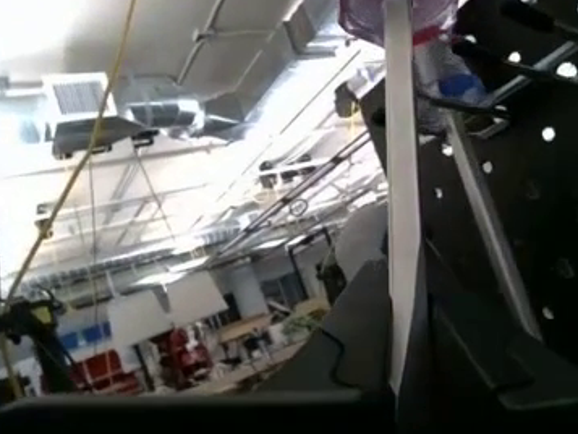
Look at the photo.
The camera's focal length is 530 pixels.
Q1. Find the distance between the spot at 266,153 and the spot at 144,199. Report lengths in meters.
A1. 1.1 m

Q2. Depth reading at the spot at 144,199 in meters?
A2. 4.5 m

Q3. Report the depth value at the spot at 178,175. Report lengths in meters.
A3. 4.5 m

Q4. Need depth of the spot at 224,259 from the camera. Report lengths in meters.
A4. 4.5 m

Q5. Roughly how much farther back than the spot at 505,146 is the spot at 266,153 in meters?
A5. 4.5 m

